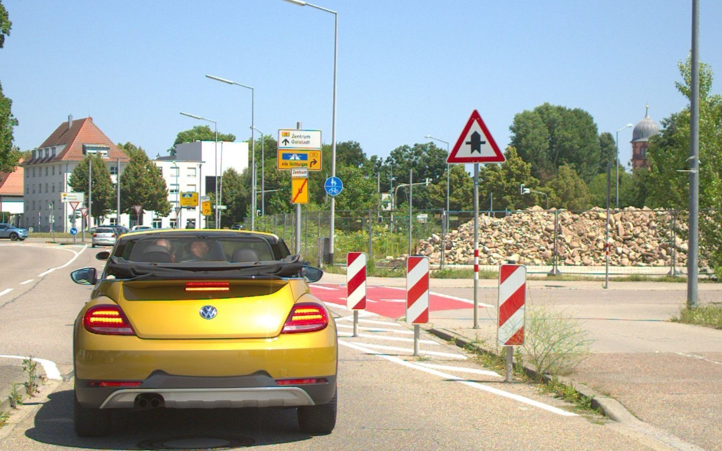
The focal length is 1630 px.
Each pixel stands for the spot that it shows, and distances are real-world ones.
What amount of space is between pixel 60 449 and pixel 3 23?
5730 centimetres

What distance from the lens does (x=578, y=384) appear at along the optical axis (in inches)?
564

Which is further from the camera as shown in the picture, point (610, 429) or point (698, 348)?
point (698, 348)

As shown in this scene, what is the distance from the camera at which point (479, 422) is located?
12.2 m

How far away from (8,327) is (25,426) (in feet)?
35.4

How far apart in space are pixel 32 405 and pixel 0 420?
1.40m

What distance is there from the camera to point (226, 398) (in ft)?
32.7

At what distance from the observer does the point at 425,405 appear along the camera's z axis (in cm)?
1319

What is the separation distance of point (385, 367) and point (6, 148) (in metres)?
49.7

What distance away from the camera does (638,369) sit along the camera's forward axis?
15727 millimetres

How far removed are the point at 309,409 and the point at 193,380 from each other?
0.74m

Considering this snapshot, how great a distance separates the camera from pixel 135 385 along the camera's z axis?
996cm

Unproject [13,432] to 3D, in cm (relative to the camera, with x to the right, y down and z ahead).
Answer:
(-250, 148, 1166)

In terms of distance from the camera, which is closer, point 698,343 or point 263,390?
point 263,390

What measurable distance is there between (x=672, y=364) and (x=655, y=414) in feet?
12.5

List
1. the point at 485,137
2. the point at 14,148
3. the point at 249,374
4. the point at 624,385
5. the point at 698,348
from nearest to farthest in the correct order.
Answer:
the point at 249,374, the point at 624,385, the point at 698,348, the point at 485,137, the point at 14,148

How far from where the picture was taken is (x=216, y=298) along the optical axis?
33.8ft

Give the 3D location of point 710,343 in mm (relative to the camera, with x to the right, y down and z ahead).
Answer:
(4098, 1374, 19112)

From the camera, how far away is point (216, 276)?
34.6ft

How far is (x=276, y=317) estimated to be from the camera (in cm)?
1023

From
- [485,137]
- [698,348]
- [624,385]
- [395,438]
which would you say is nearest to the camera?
[395,438]

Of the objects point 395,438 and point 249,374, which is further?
point 395,438

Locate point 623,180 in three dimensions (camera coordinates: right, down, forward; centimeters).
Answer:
(678, -114, 4204)
